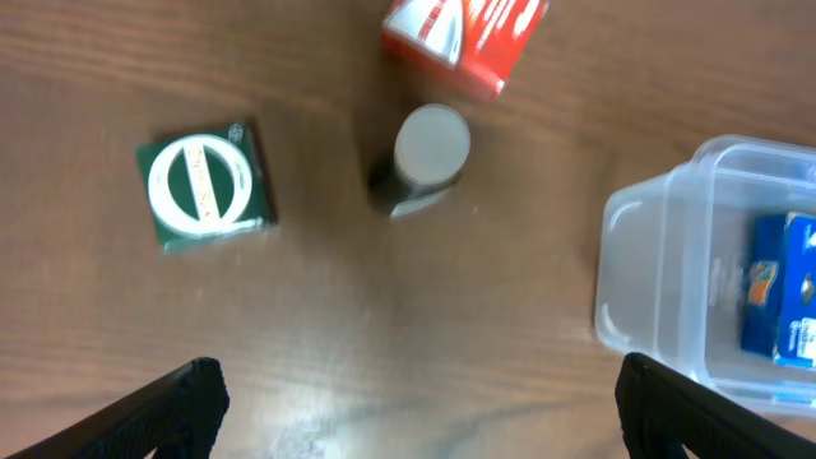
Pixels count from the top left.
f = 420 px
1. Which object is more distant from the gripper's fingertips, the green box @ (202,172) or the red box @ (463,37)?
The red box
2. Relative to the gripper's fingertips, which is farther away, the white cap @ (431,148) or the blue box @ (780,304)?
The blue box
